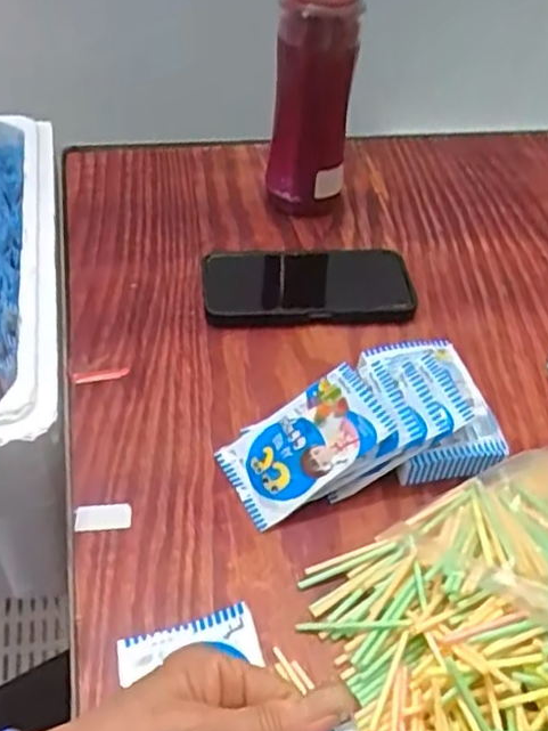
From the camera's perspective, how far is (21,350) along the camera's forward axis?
53.3 cm

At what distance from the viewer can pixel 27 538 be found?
0.549 metres

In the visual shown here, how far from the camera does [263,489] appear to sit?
0.469 m

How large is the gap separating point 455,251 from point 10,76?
405mm

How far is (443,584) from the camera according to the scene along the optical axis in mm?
408

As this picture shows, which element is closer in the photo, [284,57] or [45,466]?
[45,466]

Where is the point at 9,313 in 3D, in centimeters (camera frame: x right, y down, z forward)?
(-19.5, -3.9, 55.8)

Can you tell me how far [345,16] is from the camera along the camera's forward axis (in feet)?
1.897

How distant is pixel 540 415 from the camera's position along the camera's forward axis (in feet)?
1.749

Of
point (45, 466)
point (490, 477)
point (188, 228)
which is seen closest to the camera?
point (490, 477)

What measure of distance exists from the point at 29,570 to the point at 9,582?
0.024 metres

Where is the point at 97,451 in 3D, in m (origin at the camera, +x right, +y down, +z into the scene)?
(-0.115, 0.056, 0.493)

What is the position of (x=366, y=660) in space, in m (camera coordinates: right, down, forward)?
(0.048, 0.155, 0.395)

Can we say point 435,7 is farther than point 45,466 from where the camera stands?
Yes

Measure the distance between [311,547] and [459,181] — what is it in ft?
1.481

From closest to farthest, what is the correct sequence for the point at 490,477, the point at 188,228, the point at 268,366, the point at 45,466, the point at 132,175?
1. the point at 490,477
2. the point at 45,466
3. the point at 268,366
4. the point at 188,228
5. the point at 132,175

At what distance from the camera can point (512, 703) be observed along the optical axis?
0.373 metres

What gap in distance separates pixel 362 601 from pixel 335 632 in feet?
0.076

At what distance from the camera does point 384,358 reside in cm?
52.2

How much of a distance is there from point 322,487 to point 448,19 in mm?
613

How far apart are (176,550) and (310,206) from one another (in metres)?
0.361

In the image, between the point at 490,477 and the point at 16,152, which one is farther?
the point at 16,152

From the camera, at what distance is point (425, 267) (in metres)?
0.649
